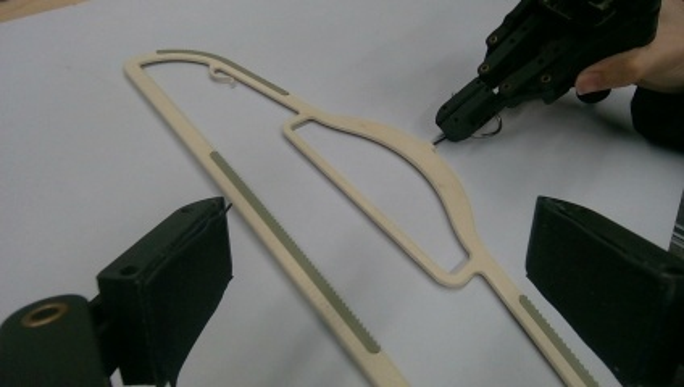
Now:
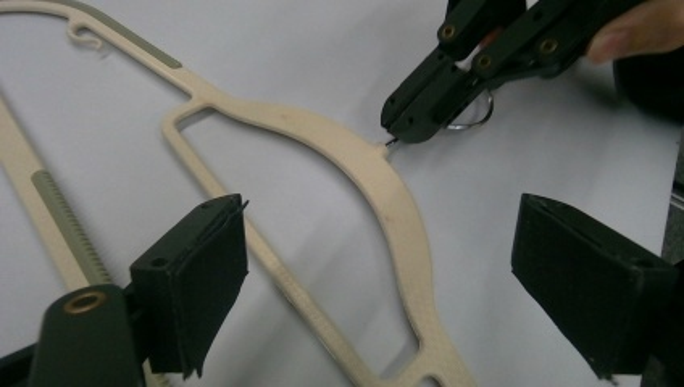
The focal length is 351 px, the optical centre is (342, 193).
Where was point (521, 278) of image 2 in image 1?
on the gripper
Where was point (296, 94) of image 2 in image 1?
[367, 112]
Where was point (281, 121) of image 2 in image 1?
[361, 127]
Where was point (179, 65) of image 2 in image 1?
[287, 93]
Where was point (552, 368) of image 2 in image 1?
hidden
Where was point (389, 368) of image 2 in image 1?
[451, 269]
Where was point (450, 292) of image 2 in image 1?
[486, 229]
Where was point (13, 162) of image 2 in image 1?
[194, 147]
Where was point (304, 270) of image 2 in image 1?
[388, 213]
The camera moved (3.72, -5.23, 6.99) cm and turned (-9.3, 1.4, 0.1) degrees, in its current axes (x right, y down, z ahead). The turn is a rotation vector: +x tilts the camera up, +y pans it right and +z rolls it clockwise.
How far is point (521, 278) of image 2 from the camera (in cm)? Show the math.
Match in image 1: it moves with the camera, so can't triangulate
Estimated depth ~ 9.3 cm
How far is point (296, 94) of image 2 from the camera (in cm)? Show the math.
Match in image 1: (367, 112)
Lens distortion: small
Corrected for the turn = (367, 112) rotated by (9.3, -1.4, -0.1) degrees = (359, 49)
Parallax in x = 359 - 296 = 63 px
Pixels from centre = 359 - 342 = 17 px
Depth = (focal length * move right - pixels from centre * move ahead) / parallax = (351 * 3.72 - 17 * 6.99) / 63 = (1305.72 - 118.83) / 63 = 1186.89 / 63 = 18.8 cm
